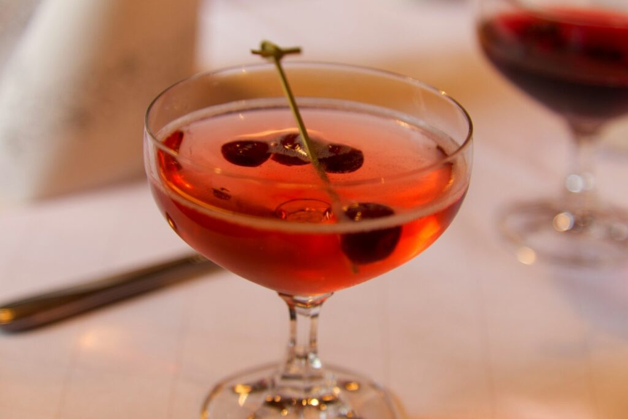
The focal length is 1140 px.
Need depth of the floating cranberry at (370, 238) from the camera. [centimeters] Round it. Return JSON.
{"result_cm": 30}
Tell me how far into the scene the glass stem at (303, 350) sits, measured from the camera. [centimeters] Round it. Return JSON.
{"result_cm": 37}
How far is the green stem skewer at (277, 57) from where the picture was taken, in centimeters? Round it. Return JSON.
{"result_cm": 34}
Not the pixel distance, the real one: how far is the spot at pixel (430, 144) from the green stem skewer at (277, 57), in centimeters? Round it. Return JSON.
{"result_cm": 5}
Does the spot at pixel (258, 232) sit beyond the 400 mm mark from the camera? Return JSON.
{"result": false}
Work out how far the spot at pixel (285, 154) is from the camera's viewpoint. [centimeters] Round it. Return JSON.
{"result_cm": 33}
